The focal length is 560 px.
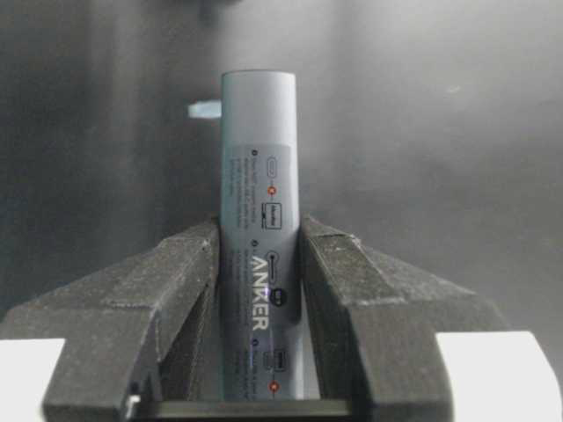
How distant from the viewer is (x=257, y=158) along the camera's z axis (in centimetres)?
15.2

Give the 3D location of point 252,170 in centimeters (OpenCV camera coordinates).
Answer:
(-0.5, -1.0, 15.1)

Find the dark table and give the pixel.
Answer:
[421,132]

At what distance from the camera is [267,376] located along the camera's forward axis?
14.5 cm

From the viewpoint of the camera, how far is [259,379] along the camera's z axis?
0.14m

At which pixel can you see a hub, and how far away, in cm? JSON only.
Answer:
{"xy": [261, 220], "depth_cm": 14.9}

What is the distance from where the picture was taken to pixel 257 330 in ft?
0.48

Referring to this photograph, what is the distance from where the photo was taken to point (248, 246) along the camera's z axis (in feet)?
0.49

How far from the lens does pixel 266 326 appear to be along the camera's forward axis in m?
0.15

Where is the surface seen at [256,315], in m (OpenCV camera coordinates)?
(-0.004, 0.028, 0.146)

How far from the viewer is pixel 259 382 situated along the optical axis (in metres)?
0.14

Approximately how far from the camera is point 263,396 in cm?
14.5
